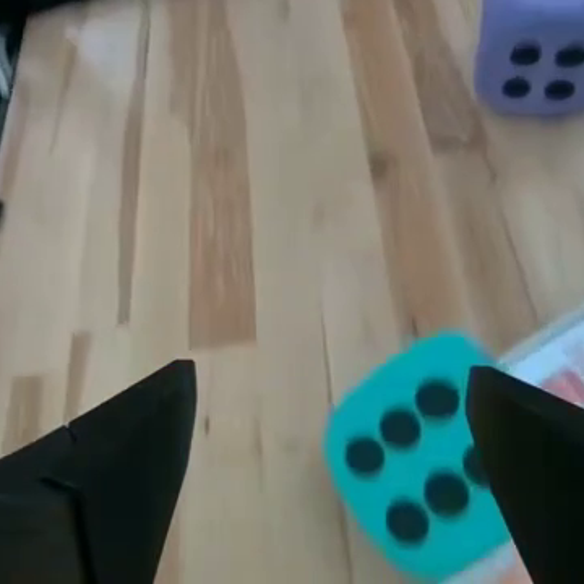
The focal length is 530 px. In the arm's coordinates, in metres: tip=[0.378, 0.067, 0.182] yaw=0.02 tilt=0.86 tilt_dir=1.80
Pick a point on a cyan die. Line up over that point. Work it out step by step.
Cyan die: pixel (422, 455)
Going straight down, the gripper lands at: (376, 470)
Gap right in the picture ≈ 0.018 m
Gap up in the picture ≈ 0.005 m
Picture right, in the arm's axes = (cos(yaw), sin(yaw)) = (cos(0.02), sin(0.02)) = (1.000, 0.020)
Picture up, in the arm's axes = (-sin(yaw), cos(yaw)) = (-0.020, 1.000)
Move = gap right × picture right + gap up × picture up = 0.018 × (1.000, 0.020) + 0.005 × (-0.020, 1.000) = (0.018, 0.005) m
Target = tip + move = (0.378, 0.067) + (0.018, 0.005) = (0.396, 0.072) m
Length of the move = √(0.018² + 0.005²) = 0.019 m
Lined up before moving (within 0.02 m)? 0.019 < 0.02, so yes
